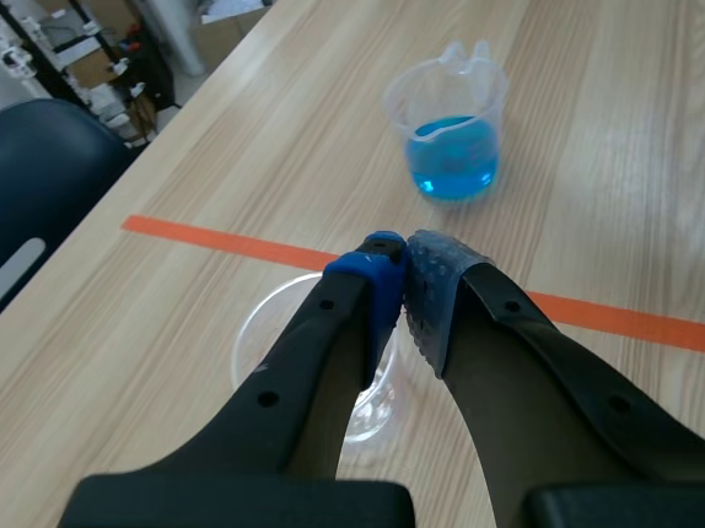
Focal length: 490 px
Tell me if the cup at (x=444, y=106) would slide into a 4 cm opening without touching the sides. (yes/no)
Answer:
No
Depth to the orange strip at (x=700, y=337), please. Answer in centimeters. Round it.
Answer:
29 cm
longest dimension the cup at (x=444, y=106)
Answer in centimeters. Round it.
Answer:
11 cm
